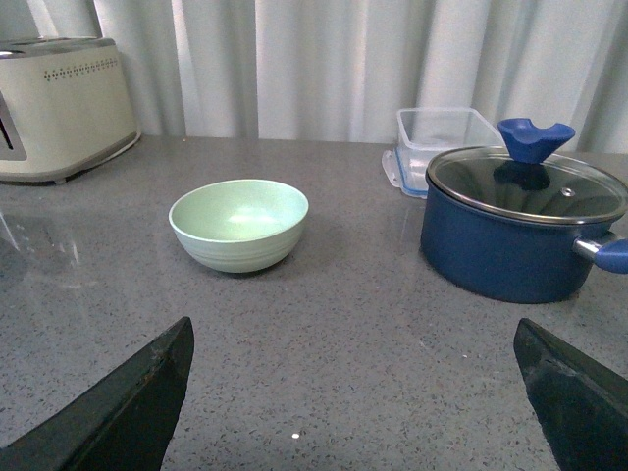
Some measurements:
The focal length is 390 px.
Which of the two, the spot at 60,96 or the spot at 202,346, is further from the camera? The spot at 60,96
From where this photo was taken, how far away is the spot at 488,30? 64 cm
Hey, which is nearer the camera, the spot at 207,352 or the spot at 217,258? The spot at 207,352
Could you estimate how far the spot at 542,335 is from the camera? 9 cm
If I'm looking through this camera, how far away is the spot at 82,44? 59 cm
